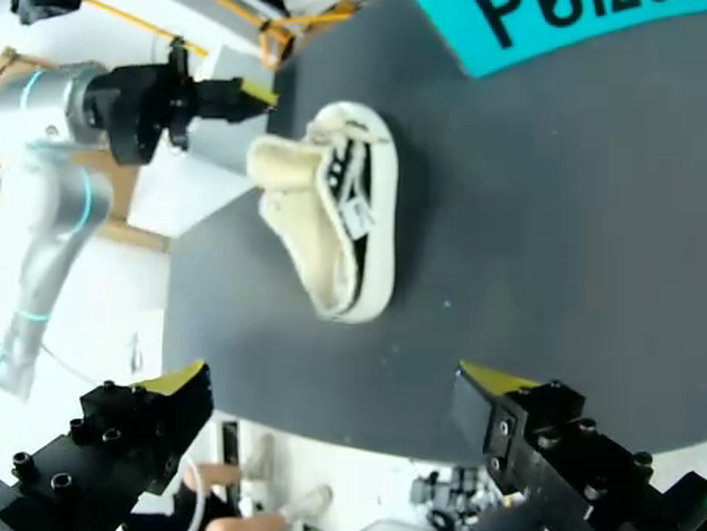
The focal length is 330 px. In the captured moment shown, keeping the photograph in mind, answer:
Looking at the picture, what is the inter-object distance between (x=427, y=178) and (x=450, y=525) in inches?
39.39

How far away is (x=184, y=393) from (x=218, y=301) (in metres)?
0.501

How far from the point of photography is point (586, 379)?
0.195 metres

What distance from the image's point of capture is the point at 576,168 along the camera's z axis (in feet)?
0.737

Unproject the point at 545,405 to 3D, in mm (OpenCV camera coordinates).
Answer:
(50, 36, 69)

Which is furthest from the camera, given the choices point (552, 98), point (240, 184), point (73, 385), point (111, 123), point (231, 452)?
point (231, 452)

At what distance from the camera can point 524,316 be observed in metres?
0.240

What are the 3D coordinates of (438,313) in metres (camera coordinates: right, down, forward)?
(0.077, 0.044, 0.291)

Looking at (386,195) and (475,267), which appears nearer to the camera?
(475,267)

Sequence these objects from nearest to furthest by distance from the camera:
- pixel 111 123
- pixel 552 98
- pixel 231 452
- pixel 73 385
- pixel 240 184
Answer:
pixel 111 123, pixel 552 98, pixel 240 184, pixel 73 385, pixel 231 452

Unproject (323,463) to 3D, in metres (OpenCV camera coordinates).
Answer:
(-0.116, 0.829, 1.200)

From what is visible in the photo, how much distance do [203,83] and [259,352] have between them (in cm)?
35.6

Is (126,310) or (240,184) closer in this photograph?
(240,184)

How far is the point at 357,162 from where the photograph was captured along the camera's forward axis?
32.3 centimetres

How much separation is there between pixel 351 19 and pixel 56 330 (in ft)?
5.231

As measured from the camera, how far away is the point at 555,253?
0.231 meters

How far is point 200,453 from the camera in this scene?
5.070 feet

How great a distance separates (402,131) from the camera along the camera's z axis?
1.166 ft

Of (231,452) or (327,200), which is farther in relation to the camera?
(231,452)

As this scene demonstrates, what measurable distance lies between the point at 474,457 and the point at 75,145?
490mm

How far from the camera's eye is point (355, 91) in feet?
1.388

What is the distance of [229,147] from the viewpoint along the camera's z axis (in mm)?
495
